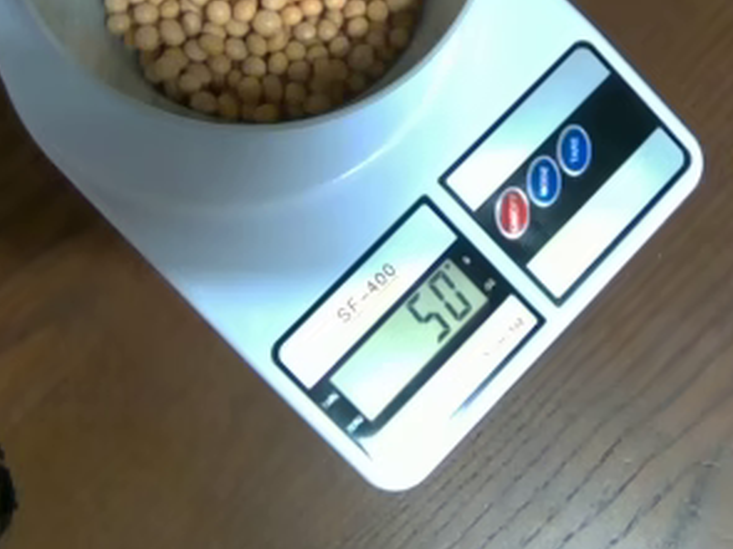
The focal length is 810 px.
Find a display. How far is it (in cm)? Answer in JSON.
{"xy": [441, 306], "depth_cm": 24.8}
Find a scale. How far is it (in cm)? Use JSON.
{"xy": [391, 239], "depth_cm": 24.8}
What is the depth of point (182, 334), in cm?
25.9
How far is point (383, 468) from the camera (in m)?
0.241
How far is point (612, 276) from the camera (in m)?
0.258
